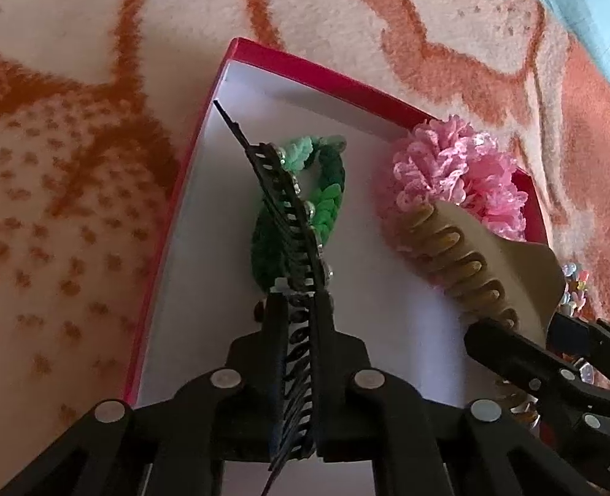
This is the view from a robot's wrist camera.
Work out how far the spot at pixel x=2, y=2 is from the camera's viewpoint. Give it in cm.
12.5 cm or so.
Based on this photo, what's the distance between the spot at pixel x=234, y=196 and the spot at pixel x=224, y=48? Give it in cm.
9.4 cm or so.
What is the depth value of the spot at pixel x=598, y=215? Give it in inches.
The depth is 12.9 in.
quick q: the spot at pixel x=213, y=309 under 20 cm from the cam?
yep
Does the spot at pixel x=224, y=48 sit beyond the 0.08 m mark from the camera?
yep
